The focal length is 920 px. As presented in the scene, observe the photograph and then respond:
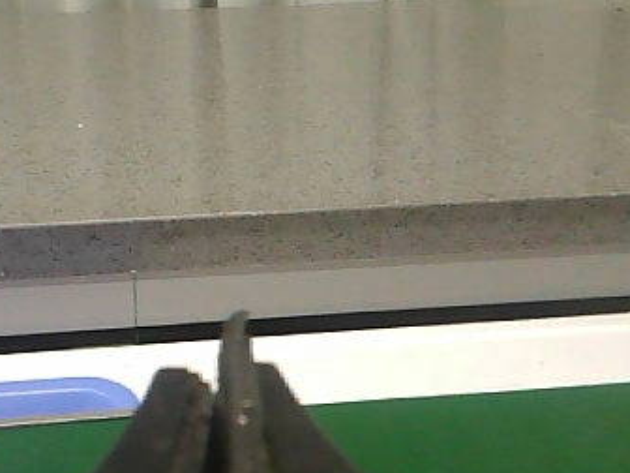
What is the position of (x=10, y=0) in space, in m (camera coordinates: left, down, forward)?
(0.400, -0.310, 1.171)

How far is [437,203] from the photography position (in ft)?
2.051

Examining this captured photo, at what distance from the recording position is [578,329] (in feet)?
2.189

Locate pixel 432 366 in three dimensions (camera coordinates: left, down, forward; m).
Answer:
(-0.076, 0.086, 0.621)

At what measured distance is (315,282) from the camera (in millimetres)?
643

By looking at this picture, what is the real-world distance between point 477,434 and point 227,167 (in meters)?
0.308

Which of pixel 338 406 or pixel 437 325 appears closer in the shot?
pixel 338 406

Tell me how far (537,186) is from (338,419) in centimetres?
26.9

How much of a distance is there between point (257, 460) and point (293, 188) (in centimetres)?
55.7

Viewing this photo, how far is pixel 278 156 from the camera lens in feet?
2.301

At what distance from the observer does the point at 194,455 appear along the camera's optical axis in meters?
0.096

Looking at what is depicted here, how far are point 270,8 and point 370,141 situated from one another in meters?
0.526

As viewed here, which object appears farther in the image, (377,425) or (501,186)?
(501,186)

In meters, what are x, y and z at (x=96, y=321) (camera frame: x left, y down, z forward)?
(0.150, 0.059, 0.623)

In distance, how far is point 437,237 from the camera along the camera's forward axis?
638mm

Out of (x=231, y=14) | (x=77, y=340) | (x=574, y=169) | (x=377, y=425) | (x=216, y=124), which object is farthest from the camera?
(x=231, y=14)

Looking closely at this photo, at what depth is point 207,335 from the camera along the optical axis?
64.6 cm

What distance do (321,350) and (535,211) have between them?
171mm

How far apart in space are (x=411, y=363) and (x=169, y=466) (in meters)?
0.543

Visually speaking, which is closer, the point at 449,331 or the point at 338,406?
the point at 338,406

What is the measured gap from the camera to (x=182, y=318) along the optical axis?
0.636m

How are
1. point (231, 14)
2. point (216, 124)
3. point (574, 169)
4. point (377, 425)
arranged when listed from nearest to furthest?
1. point (377, 425)
2. point (574, 169)
3. point (216, 124)
4. point (231, 14)

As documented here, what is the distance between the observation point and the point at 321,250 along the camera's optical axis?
2.059ft
